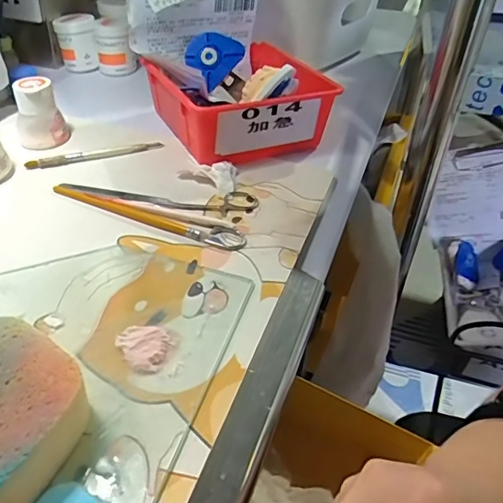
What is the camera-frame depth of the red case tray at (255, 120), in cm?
50.8
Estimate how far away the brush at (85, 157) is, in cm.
47.7
